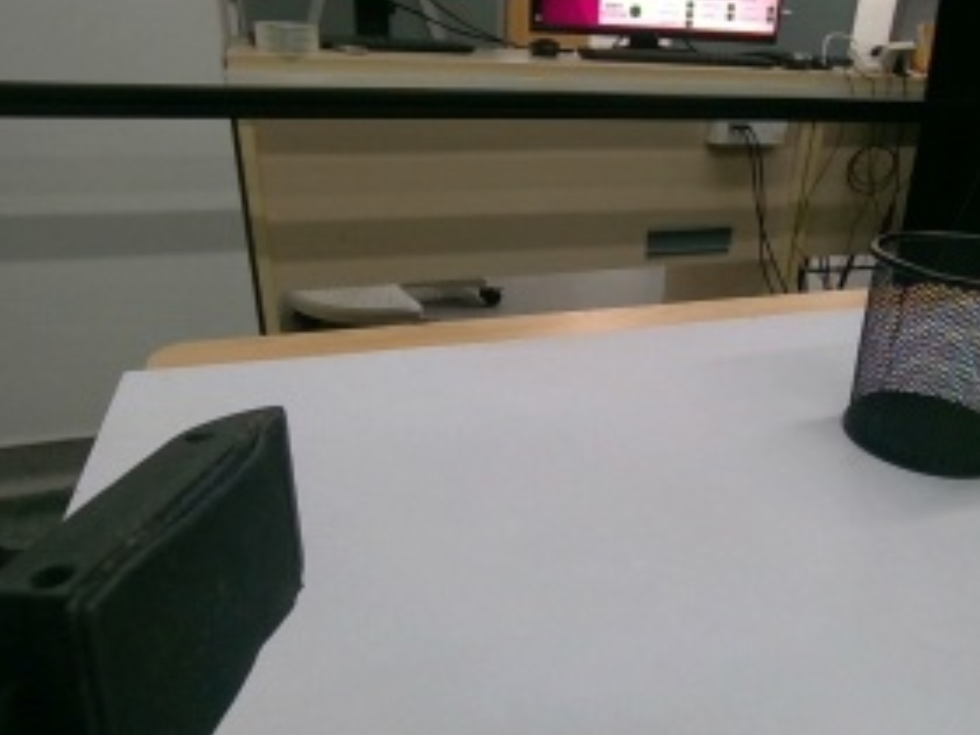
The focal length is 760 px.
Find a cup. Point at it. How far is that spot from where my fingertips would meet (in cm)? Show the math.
Where the fingertips would meet: at (636, 438), depth ≈ 11.4 cm
Cup: at (964, 288), depth ≈ 32.5 cm
Forward = object depth - fingertip depth = 32.5 - 11.4 = 21.1 cm
Right of the fingertips ≈ 15.9 cm
Down from the fingertips ≈ -5.0 cm
Total distance = √(forward² + right² + down²) = √(21.1² + 15.9² + (-5.0)²) = 26.9 cm
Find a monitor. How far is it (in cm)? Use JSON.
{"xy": [638, 5], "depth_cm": 175.1}
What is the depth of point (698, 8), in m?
1.79
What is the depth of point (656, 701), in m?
0.23
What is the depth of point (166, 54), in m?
1.21
